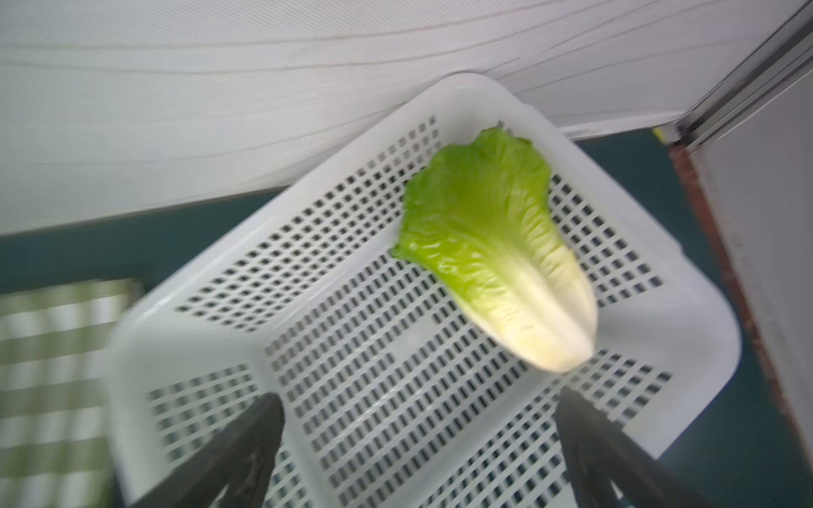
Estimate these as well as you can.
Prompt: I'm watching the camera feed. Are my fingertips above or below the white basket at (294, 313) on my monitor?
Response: below

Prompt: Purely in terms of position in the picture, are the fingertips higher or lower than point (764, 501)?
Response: higher

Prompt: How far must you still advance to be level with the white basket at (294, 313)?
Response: about 17.2cm

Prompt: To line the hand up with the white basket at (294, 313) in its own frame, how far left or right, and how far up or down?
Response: left 12.6cm, down 10.0cm

